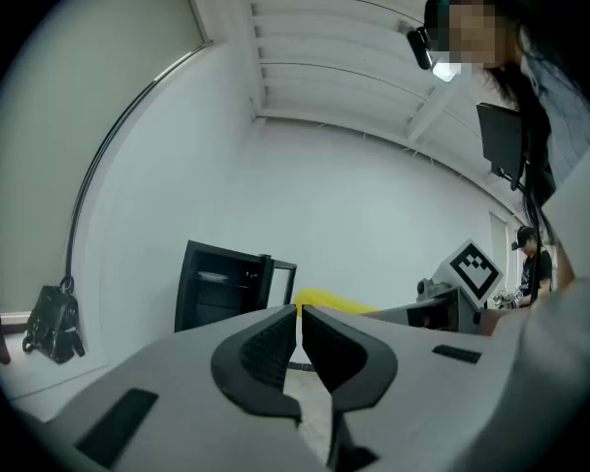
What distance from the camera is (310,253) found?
52.03 inches

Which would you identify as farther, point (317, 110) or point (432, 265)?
point (317, 110)

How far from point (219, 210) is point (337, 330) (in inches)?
60.19

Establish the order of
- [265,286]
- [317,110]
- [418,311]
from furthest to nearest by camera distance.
1. [317,110]
2. [265,286]
3. [418,311]

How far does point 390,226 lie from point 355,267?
0.59 meters

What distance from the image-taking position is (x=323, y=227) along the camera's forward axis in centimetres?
136.6

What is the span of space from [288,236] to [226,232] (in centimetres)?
60.4

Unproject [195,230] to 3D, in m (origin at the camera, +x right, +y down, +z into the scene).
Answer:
(-0.813, -0.043, 1.075)

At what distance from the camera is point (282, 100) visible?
1461mm

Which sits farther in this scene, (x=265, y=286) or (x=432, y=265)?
(x=432, y=265)

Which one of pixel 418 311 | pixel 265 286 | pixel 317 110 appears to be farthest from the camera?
pixel 317 110

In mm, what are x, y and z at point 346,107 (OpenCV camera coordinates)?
(629, -1594, 1380)

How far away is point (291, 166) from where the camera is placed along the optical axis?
148.8 cm

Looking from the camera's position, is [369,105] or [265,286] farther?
[369,105]

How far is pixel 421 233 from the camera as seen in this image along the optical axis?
1.34 meters

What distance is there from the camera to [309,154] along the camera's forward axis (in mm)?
1518

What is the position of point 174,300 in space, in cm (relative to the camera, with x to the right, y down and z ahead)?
(-89.0, 48.4, 86.5)

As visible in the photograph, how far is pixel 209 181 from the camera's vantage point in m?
1.13

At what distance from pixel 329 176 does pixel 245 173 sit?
0.90 m

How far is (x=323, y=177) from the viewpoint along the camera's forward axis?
57.58 inches

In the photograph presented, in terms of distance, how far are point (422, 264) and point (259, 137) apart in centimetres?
241.1

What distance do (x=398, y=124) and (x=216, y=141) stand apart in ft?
7.05

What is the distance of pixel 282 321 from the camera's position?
0.313ft
